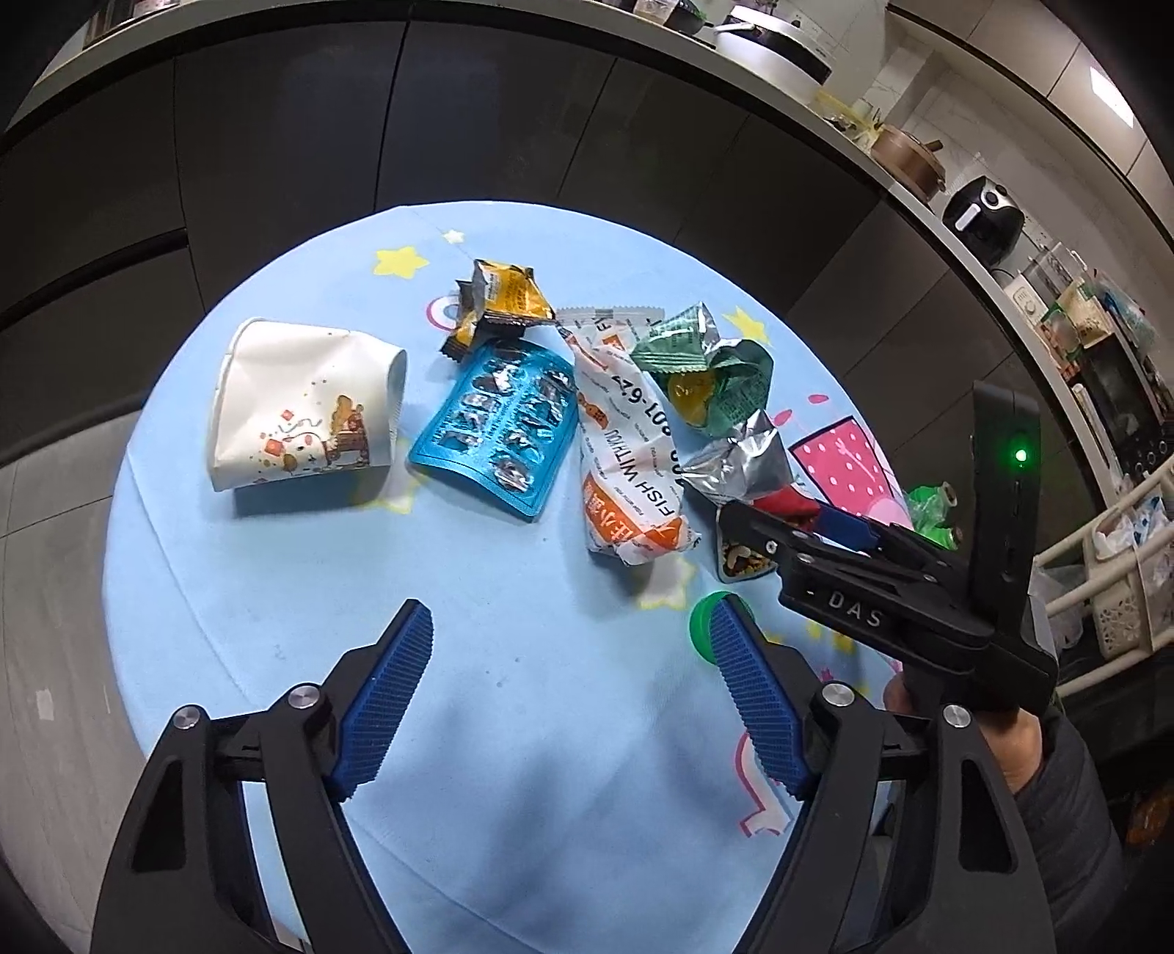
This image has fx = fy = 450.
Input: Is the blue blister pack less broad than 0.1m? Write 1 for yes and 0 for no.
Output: 1
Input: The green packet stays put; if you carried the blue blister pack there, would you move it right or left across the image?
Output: Right.
